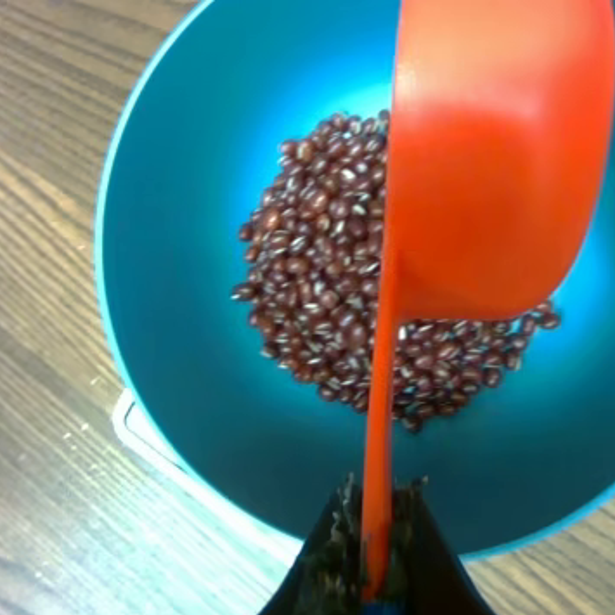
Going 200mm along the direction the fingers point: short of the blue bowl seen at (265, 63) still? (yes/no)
No

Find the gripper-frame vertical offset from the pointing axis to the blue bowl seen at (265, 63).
Up by 68mm

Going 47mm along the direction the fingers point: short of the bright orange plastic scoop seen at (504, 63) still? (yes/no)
No

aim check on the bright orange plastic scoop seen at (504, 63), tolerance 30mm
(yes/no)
No

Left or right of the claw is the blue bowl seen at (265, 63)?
left

